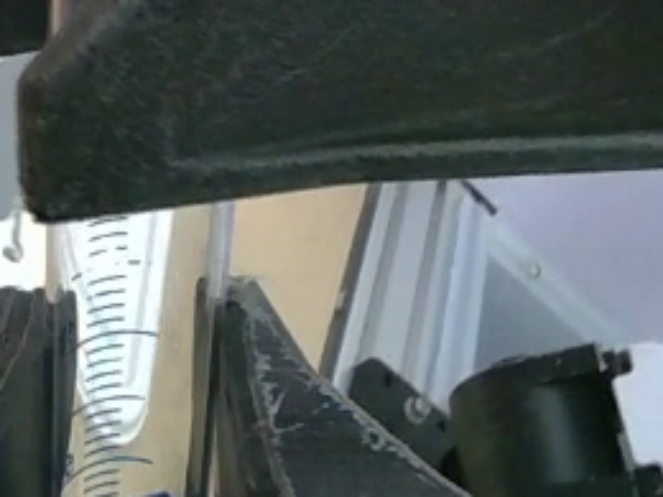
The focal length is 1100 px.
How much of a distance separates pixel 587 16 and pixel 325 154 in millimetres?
30

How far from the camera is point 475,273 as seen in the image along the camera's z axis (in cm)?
70.7

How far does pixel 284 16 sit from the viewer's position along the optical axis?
0.092 m

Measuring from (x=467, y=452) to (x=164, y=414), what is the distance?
13.34 inches

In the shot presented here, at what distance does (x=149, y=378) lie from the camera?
0.392 feet

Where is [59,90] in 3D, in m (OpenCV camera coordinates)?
(-0.022, -0.012, 0.085)

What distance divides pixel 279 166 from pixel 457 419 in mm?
367

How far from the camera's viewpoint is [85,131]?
0.087 m

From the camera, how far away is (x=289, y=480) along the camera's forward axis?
0.082 meters

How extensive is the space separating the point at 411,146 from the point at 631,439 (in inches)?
13.23

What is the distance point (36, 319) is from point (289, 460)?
0.146 ft

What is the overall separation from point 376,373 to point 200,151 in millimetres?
498

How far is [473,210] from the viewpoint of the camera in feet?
2.429

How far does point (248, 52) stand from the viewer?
0.300ft

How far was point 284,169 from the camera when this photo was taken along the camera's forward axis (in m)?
0.096

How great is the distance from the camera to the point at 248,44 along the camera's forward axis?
0.299ft

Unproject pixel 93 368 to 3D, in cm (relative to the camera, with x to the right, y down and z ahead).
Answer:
(-2.6, 1.3, 11.8)

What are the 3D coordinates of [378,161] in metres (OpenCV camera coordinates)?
(0.004, -0.008, 0.100)
